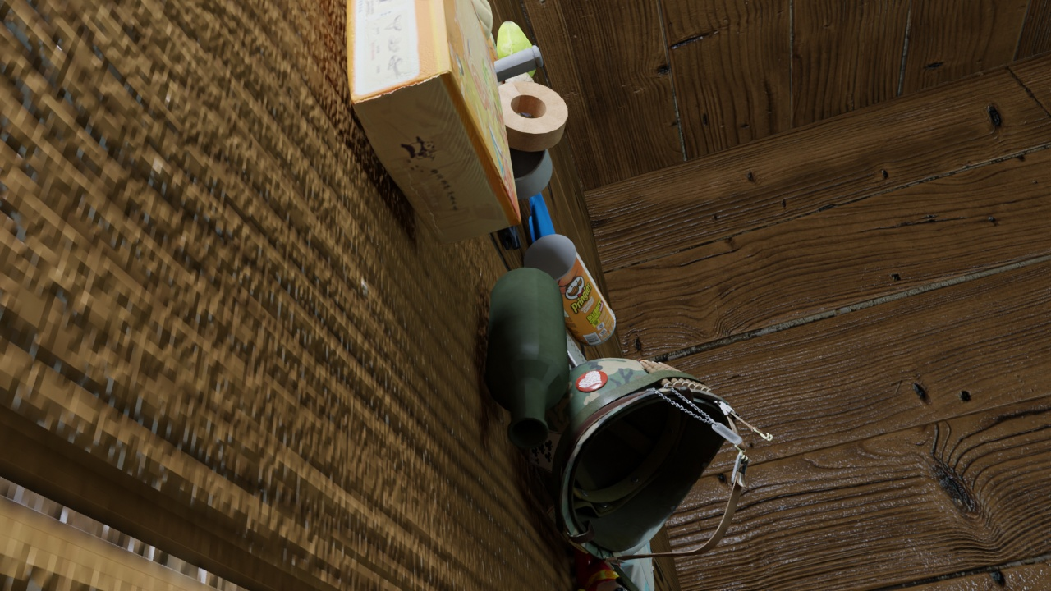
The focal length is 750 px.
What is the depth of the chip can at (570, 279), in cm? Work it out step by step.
Edges: (537, 239), (607, 339)
True span across the line of sight ≈ 18.0 cm
Apparent span = sqrt((607 - 537)^2 + (339 - 239)^2) = 122 px
Distance from the camera = focal length * true span / apparent span = 750 * 18.0 / 122 = 110.7 cm
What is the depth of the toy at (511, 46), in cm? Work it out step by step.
Edges: (510, 21), (519, 80)
True span across the line of sight ≈ 7.8 cm
Apparent span = sqrt((519 - 510)^2 + (80 - 21)^2) = 60 px
Distance from the camera = focal length * true span / apparent span = 750 * 7.8 / 60 = 97.5 cm
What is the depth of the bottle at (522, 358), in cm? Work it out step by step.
Edges: (527, 267), (526, 449)
True span across the line of sight ≈ 15.8 cm
Apparent span = sqrt((527 - 526)^2 + (449 - 267)^2) = 182 px
Distance from the camera = focal length * true span / apparent span = 750 * 15.8 / 182 = 65.1 cm
